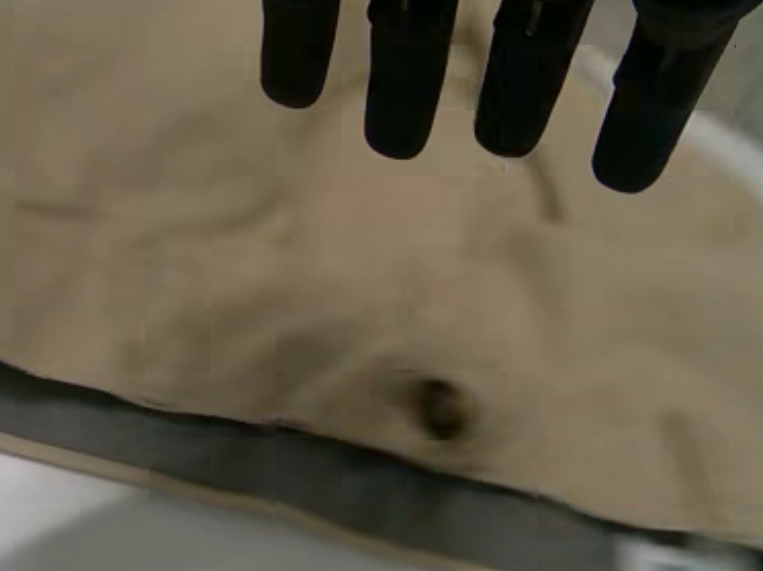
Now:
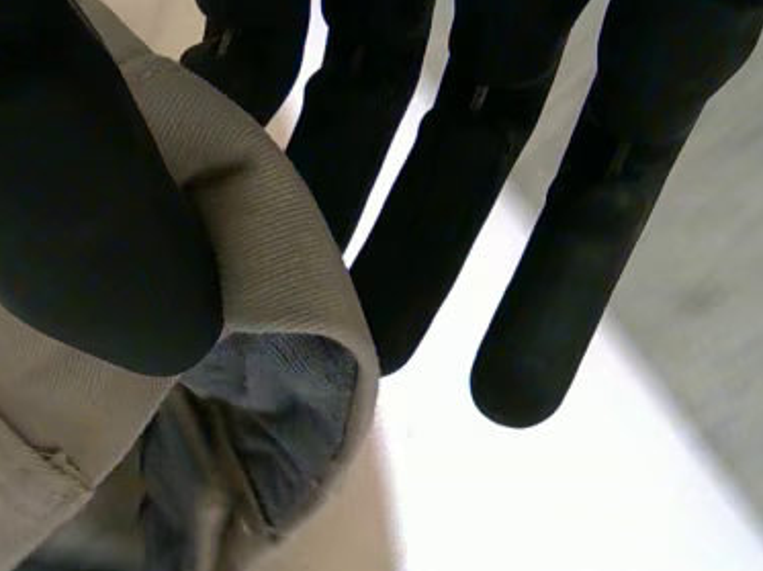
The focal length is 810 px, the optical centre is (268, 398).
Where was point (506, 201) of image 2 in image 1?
out of view
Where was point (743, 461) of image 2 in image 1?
out of view
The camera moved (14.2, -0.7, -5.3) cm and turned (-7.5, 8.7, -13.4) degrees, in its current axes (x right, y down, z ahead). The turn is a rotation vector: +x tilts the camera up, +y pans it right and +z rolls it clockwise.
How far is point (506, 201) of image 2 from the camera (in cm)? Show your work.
Same point in image 1: out of view, so can't triangulate
Estimated depth ≈ 71.2 cm
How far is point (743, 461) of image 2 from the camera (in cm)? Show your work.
Same point in image 1: out of view, so can't triangulate
Estimated depth ≈ 65.4 cm
